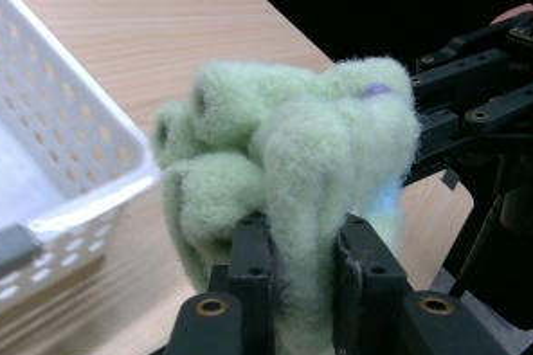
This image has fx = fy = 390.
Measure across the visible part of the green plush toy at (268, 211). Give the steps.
Real size ≈ 7.3 cm
Opposite edges: (166, 214), (396, 208)
Size in the image = √((396 − 166)² + (214 − 208)²) = 230 px
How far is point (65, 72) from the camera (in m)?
0.185
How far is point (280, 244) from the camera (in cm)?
9.1
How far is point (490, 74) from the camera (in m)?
0.181
